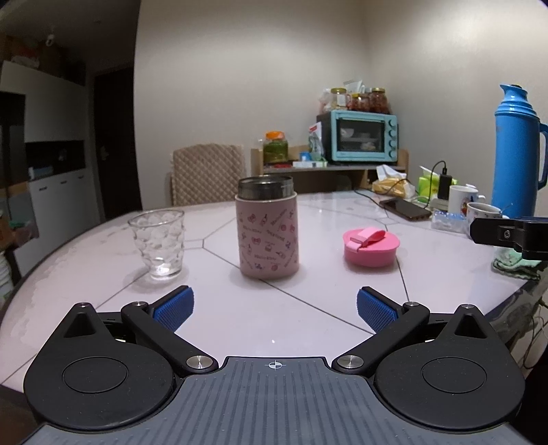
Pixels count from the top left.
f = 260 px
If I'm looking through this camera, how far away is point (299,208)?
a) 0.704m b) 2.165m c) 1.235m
a
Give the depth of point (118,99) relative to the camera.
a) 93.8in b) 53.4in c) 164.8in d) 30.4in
a
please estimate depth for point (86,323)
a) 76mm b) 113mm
a
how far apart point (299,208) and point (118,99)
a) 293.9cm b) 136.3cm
a
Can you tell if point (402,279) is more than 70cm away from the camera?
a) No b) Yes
a
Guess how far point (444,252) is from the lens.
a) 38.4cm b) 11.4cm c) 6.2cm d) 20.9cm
a
